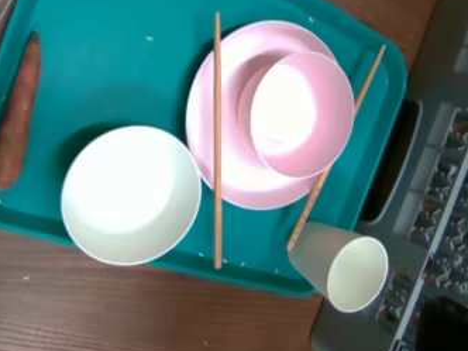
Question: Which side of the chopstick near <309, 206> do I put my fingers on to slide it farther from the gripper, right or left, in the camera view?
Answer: left

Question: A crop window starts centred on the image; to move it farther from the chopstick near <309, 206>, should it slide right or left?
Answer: left

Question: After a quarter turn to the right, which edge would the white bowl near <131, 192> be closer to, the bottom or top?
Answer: top

